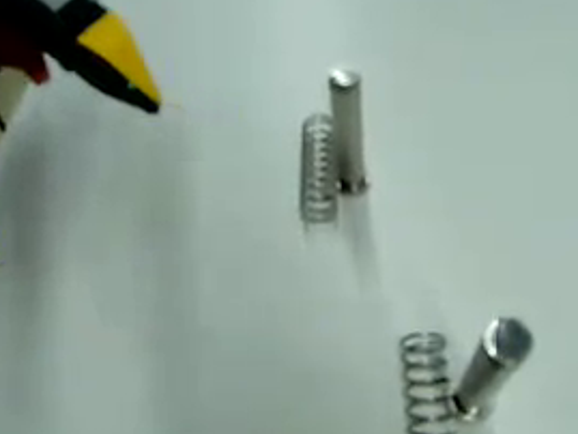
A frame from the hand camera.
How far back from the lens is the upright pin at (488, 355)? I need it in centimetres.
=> That's 8.6 centimetres.
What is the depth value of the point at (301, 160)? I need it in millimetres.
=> Around 204 millimetres.
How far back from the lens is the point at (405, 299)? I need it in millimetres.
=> It's about 158 millimetres away.
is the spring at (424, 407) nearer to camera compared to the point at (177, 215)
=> yes
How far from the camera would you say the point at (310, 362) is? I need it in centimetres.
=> Looks like 15.1 centimetres.
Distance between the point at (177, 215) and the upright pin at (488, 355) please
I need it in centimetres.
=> My estimate is 15.3 centimetres.
